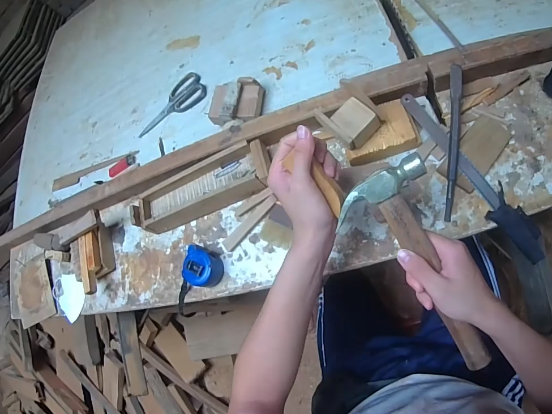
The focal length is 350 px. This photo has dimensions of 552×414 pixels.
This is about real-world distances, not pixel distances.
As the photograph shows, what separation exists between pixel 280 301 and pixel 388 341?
1.189 feet

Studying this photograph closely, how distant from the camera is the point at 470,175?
17.09 inches

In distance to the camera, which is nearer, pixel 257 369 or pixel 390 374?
pixel 257 369

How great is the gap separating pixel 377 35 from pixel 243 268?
47.2 cm

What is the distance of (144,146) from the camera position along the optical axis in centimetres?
71.4

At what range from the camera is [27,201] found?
0.893m

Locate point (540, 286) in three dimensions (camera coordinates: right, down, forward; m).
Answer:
(0.411, 0.138, 0.427)

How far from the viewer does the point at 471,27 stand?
1.615 feet

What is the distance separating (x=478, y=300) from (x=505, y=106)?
12.44 inches

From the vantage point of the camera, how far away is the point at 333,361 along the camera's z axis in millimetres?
691

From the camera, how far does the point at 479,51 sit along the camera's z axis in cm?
43.2

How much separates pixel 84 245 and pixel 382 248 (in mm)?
567

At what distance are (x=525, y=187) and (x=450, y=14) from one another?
14.13 inches

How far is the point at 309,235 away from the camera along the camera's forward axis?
0.376m

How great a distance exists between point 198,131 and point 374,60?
14.09 inches

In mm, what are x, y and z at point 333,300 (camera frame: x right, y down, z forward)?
(139, 237, 851)

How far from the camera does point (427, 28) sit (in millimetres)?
526

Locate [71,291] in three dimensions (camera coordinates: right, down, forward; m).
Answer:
(-0.491, 0.205, 0.708)

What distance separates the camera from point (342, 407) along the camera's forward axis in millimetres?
529
